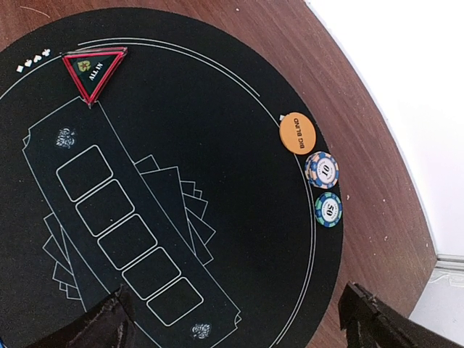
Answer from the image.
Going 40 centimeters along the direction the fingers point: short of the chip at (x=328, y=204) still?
no

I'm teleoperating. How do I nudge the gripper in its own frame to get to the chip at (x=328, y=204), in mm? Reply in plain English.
In the end effector's own frame, reaching the chip at (x=328, y=204) takes a move of 104 millimeters to the right, 55 millimeters down and 170 millimeters forward.

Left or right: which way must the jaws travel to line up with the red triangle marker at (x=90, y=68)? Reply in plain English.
From the hand's current position, the red triangle marker at (x=90, y=68) is to the left.

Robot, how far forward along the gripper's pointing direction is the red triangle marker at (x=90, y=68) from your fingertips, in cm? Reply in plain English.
In the pointing direction, the distance still to close between the jaws and the red triangle marker at (x=90, y=68) is 15.1 centimeters.

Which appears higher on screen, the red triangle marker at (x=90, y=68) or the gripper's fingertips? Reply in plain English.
In the 2D image, the red triangle marker at (x=90, y=68) appears higher than the gripper's fingertips.

